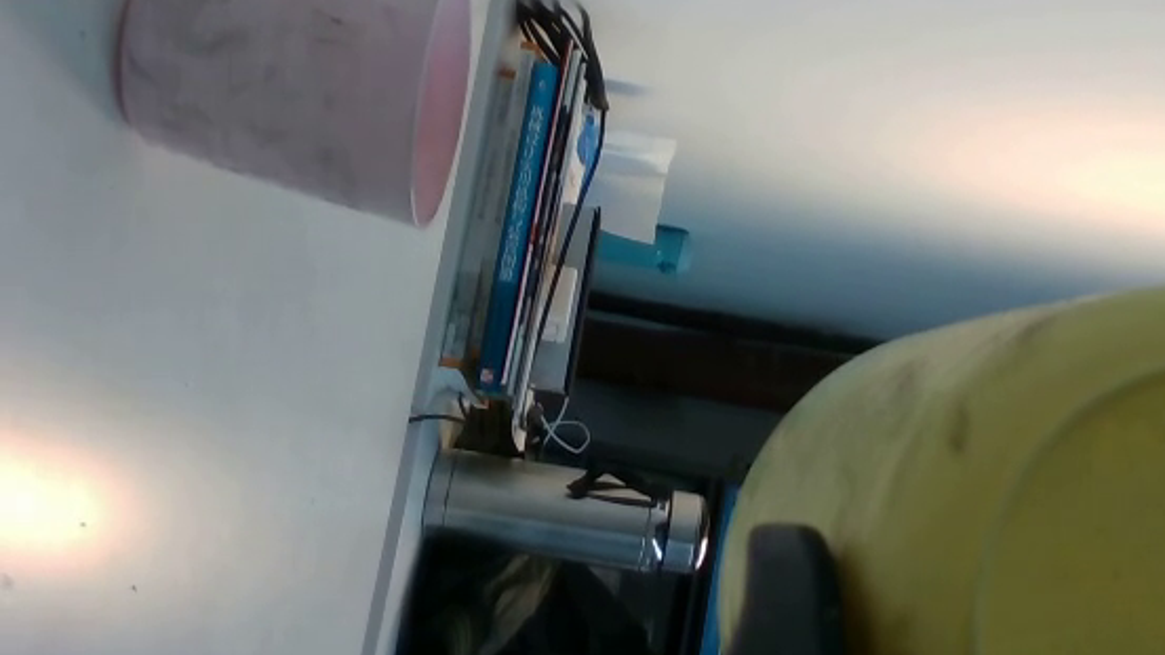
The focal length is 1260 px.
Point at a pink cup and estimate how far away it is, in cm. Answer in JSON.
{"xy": [302, 70], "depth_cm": 34.4}
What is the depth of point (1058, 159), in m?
1.115
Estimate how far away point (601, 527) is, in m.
1.007
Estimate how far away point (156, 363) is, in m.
0.417
